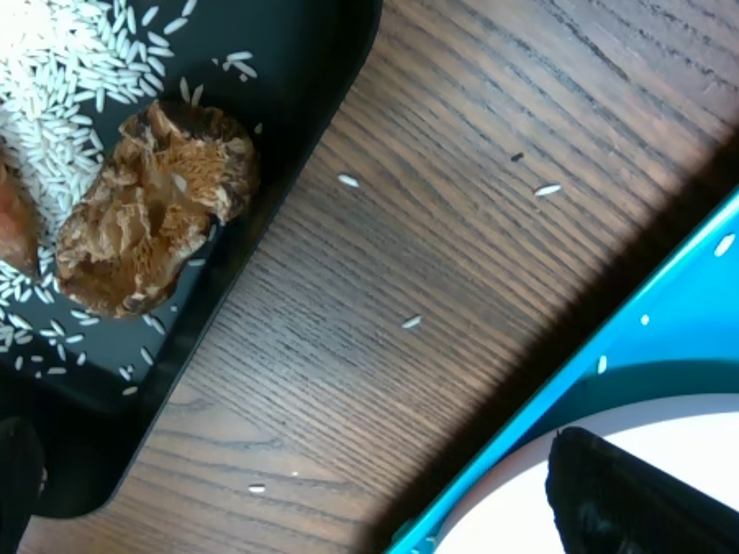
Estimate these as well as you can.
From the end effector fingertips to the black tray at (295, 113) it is 9.0 cm.
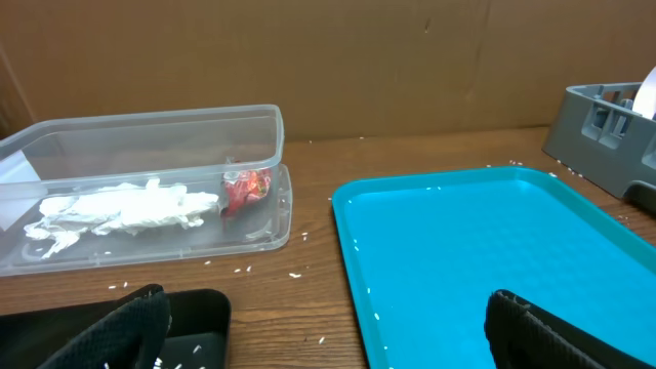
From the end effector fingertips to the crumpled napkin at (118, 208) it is 32.1 cm.
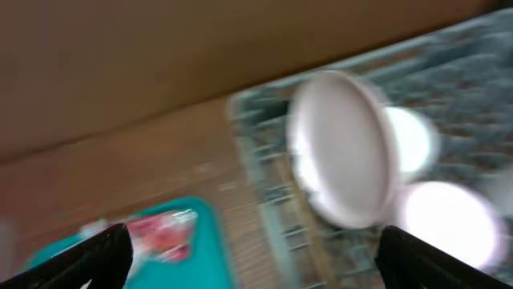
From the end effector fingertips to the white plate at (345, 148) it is 24.5 cm.
